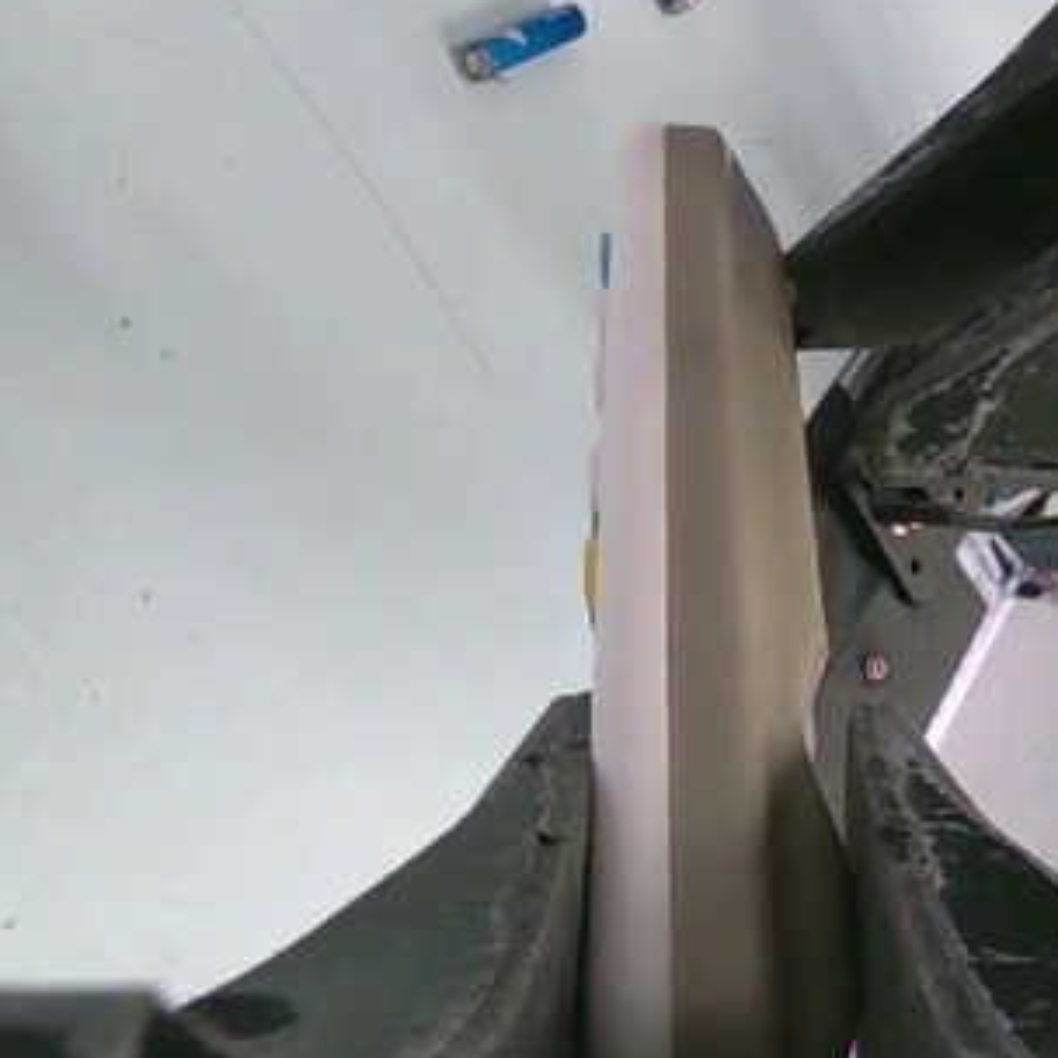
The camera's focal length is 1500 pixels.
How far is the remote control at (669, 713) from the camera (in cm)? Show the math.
Physical size ≈ 1.8 cm
Edge pixels: (593, 713), (809, 713)
Size in the image = 809 − 593 = 216 px
Depth = focal length × physical size ÷ size in the image = 1500 × 1.8 ÷ 216 = 12.5 cm
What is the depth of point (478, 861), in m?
0.103
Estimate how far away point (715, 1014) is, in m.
0.106
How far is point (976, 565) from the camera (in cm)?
58.4
